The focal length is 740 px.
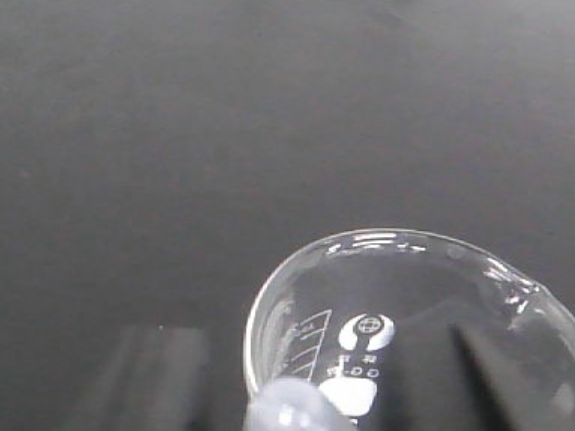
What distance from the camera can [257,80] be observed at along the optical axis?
0.40 m

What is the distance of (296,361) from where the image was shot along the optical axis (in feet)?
0.62

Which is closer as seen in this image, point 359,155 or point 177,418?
point 177,418

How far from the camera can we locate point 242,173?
34.0 centimetres

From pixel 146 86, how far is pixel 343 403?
0.757 ft

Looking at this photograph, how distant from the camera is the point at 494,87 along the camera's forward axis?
0.44 metres

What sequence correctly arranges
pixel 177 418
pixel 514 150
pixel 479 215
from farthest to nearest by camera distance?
pixel 514 150
pixel 479 215
pixel 177 418

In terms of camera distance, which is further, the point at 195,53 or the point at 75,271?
the point at 195,53

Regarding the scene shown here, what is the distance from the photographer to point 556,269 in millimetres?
326

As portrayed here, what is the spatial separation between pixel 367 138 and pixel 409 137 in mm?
24

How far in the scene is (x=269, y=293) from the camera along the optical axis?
161 millimetres

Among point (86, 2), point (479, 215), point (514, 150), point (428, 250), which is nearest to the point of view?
point (428, 250)

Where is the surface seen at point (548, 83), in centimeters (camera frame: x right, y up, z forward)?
(16.2, 8.2, 45.4)

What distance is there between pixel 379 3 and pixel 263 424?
42.2cm

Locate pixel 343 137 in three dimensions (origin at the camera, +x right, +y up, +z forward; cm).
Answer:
(2.8, 4.0, 37.5)

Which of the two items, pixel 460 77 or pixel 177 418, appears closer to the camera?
pixel 177 418

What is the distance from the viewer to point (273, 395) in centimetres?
12.4

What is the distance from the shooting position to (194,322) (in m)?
0.27

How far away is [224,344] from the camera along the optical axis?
0.27 m

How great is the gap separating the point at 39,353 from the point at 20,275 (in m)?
0.04

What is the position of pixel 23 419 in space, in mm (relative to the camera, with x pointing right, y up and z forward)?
(-81, -63, 234)

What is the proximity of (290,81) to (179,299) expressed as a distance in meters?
0.17

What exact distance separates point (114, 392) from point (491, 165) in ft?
1.03
